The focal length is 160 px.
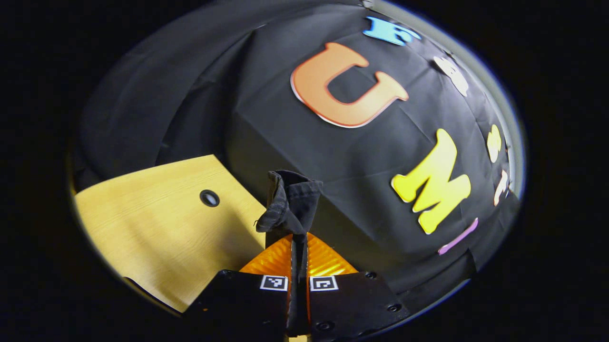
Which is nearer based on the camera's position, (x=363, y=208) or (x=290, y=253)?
(x=290, y=253)

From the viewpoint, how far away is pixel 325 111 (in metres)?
0.358

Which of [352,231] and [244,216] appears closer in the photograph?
[244,216]

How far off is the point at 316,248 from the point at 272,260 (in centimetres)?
3.5

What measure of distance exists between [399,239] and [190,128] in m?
0.888

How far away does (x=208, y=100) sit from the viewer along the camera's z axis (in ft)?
1.231

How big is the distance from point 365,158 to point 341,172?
76mm

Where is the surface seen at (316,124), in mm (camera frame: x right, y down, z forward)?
(32, -141, 369)

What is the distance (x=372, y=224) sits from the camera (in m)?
0.428

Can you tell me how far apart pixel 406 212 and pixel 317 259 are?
45.7 cm

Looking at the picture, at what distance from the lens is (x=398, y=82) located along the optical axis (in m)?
0.311

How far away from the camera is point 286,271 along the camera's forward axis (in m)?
0.074

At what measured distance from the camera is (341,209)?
16.50 inches

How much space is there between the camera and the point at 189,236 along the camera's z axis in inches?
8.21

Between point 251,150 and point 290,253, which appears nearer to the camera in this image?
point 290,253

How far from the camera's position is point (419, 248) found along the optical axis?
42.5 centimetres

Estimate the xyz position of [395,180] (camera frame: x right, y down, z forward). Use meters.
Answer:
(0.262, 0.022, 0.378)

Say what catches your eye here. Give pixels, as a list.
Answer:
- jeans [290, 202]
- table [162, 228]
